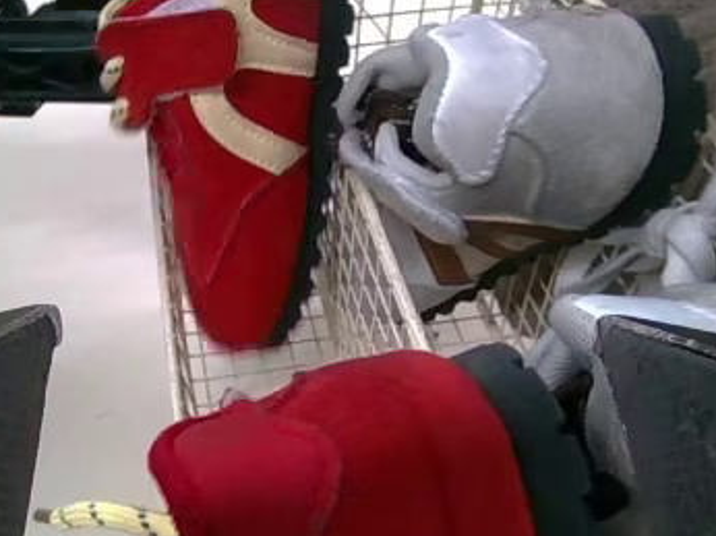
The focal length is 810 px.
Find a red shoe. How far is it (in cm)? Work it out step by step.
Pixel: (224, 58)
Endpoints: (106, 78), (335, 91)
Apparent size = √((335 - 106)² + (91 - 78)²) = 229 px
Actual size ≈ 6.6 cm
Depth = focal length · actual size / apparent size = 810 · 6.6 / 229 = 23.3 cm
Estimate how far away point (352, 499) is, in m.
0.13
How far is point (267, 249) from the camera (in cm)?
26.1
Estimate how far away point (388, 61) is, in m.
0.22
